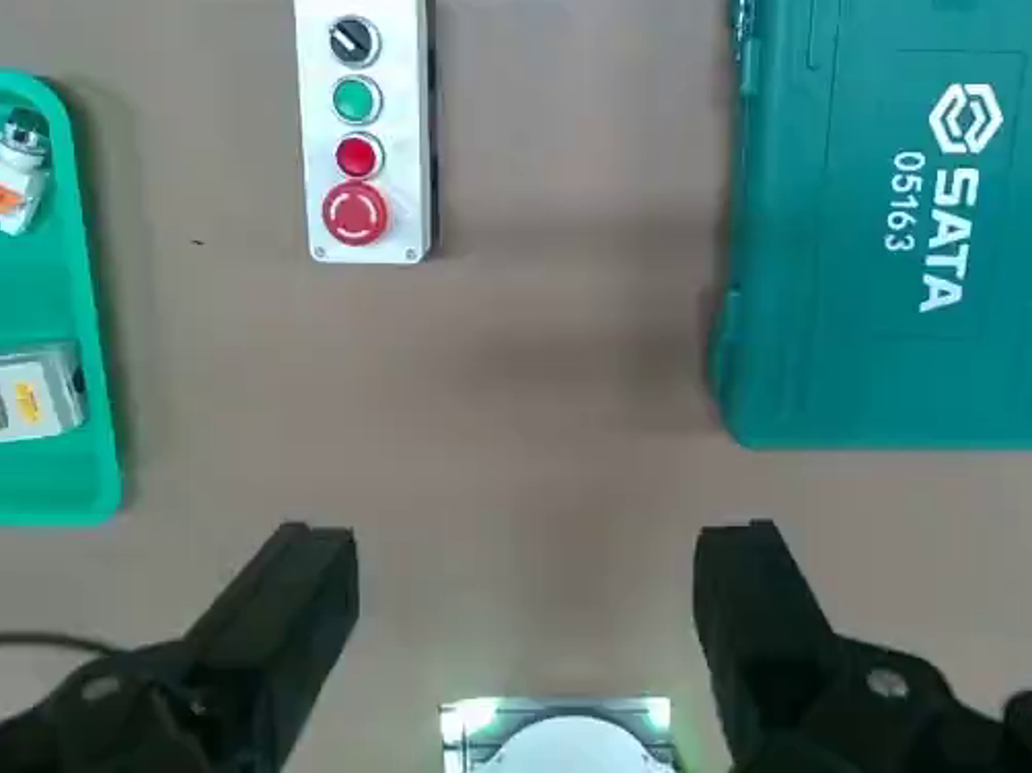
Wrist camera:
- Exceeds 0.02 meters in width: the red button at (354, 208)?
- Yes.
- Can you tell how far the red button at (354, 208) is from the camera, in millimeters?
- 474 millimeters.
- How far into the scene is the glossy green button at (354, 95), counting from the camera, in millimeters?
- 467 millimeters.
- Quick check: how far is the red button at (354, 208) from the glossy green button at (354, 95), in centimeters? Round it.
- 7 centimeters.
